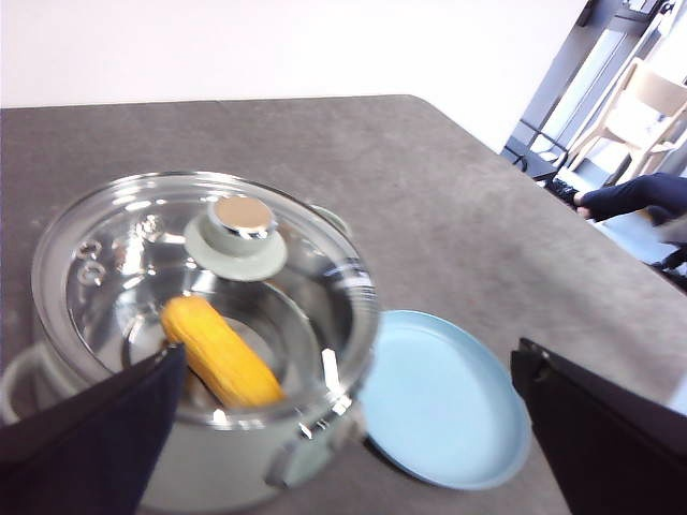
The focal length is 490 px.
Should the end effector go left or right so it's aligned with the lid?
Left.
to reach the corn do the jaws go right? True or false?
False.
fingertips to the corn, forward component along the gripper's pointing direction only? (Unit: metres)
About 0.170 m.
Project the fingertip-to-lid vector onto the approach axis: how long is it? (Unit: metres)
About 0.271 m.
